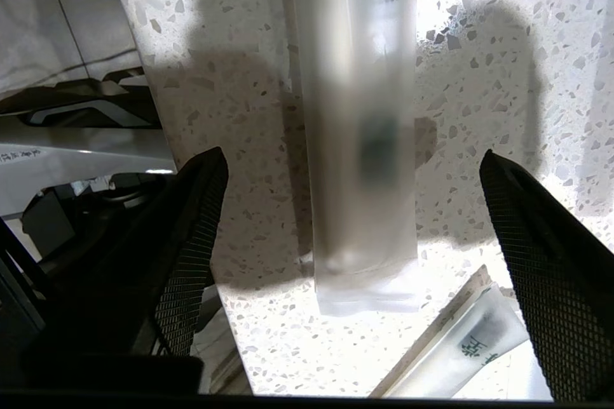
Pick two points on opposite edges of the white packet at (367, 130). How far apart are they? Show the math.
Real span ~ 3.7 cm
Endpoints: (306, 134), (412, 128)
Span in pixels = sqrt((412 - 306)**2 + (134 - 128)**2) = 106 px
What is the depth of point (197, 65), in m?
0.126
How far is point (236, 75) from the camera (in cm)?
12.8
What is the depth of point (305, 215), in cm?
15.4
